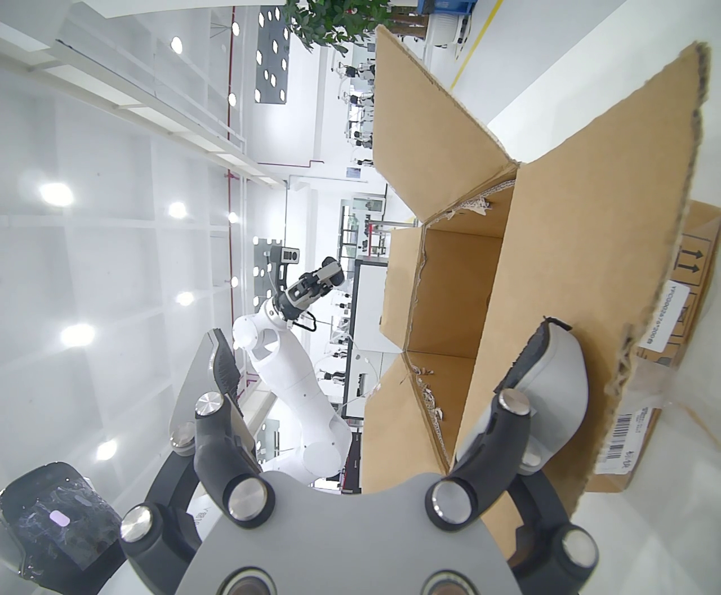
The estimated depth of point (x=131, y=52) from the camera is 305.5 centimetres.
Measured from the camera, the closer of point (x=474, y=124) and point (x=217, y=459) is point (x=217, y=459).
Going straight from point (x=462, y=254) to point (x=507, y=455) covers 44.1 centimetres.
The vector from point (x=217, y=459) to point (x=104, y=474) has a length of 520.4 centimetres.
